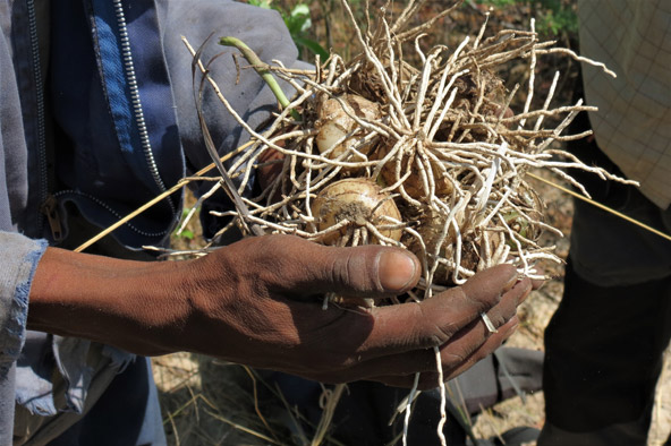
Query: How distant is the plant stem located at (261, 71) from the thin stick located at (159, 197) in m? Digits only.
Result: 0.085
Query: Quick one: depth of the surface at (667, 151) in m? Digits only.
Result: 0.693
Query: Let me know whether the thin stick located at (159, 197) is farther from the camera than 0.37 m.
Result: yes
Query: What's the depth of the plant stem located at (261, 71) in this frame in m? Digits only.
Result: 0.564
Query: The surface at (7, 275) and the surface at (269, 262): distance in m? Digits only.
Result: 0.116
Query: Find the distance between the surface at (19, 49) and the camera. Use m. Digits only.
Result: 0.532
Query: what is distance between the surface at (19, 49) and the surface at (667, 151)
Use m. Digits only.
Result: 0.408
